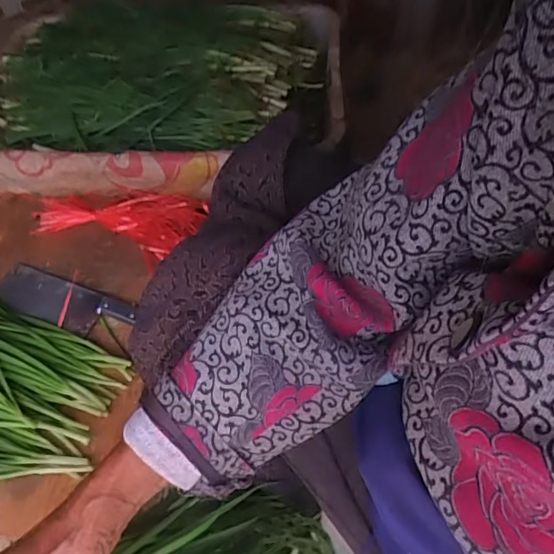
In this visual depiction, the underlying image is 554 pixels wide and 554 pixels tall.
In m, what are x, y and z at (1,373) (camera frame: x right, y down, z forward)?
(-0.359, 0.126, 0.635)

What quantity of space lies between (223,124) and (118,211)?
0.749 feet

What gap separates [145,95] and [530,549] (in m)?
0.83

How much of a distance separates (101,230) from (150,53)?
320 millimetres

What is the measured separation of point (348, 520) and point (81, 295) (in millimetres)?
511

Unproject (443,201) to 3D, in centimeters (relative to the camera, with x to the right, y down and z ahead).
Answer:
(8.8, -4.0, 26.5)

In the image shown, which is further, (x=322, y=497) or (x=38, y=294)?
(x=38, y=294)

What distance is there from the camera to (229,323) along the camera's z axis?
0.36 m

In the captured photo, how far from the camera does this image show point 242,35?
0.95 metres

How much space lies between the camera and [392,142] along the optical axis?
0.32 m

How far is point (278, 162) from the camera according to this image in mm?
542

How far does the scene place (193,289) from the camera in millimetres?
452

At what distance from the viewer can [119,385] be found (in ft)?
2.07

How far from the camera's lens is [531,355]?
0.22m

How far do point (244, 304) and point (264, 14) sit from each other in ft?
2.82

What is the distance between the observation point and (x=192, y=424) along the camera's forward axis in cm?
34.5

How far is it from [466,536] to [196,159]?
0.67 m

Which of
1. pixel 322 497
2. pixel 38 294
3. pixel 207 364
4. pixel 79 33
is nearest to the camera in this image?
pixel 207 364

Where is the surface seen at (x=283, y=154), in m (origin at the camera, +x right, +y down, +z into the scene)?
(0.007, -0.135, 0.545)

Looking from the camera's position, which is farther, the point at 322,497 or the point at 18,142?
the point at 18,142

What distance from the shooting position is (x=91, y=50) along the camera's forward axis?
894 millimetres

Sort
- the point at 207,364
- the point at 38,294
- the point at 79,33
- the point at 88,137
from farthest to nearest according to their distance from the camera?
the point at 79,33 → the point at 88,137 → the point at 38,294 → the point at 207,364

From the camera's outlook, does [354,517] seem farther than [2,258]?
No
